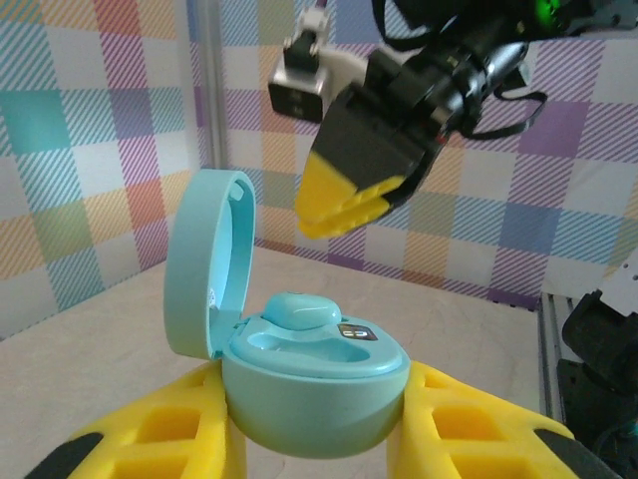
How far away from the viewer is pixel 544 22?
24.5cm

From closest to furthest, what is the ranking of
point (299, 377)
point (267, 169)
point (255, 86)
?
point (299, 377), point (255, 86), point (267, 169)

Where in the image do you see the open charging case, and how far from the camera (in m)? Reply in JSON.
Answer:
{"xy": [314, 383], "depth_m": 0.063}

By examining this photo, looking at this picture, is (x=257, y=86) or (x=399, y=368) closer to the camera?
(x=399, y=368)

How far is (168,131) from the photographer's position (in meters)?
0.817

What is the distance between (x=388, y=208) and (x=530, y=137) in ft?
1.721

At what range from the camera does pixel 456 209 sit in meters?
0.750

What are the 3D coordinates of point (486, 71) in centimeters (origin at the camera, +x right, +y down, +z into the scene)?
(11.1, -10.8, 24.8)

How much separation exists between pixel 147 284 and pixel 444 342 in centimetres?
53.2

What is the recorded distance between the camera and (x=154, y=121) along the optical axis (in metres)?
0.777

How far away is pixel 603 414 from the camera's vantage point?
0.411 metres

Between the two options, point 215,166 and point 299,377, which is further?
point 215,166

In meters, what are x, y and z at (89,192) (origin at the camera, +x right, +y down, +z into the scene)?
(-0.391, -0.085, 0.678)

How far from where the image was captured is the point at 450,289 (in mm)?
808

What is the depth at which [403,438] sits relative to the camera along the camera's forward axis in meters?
0.067

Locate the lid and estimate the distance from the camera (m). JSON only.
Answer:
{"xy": [204, 263], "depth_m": 0.065}

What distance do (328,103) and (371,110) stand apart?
5.6cm

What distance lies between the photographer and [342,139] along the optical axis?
0.711 feet

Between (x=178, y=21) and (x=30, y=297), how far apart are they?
0.588 meters

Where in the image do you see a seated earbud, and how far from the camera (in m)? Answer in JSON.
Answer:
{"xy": [300, 312], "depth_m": 0.093}
